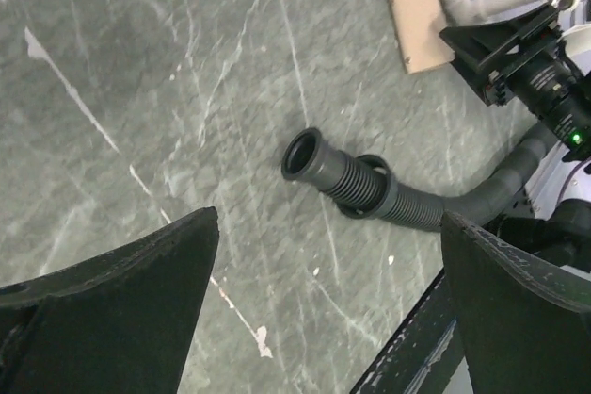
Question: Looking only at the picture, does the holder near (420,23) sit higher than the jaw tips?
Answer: Yes

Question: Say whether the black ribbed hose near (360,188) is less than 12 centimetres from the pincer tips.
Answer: No

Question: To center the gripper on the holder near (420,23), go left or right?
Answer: right

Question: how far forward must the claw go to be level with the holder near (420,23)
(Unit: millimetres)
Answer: 390

